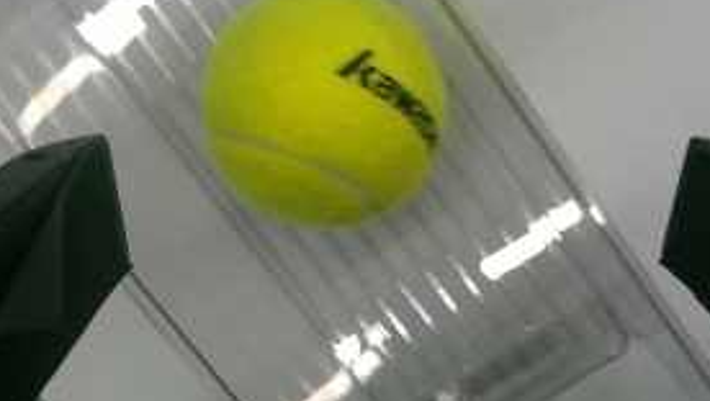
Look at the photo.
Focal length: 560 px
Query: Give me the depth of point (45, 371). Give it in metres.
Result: ~0.072 metres
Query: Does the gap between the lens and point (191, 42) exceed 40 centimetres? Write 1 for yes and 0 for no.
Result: 0
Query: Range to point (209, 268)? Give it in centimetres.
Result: ~20.4 centimetres
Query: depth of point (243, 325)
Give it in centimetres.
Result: ~20.8 centimetres
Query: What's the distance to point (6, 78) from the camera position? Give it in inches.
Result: ~7.7 inches
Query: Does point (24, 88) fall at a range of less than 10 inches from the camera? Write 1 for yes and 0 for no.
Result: 1
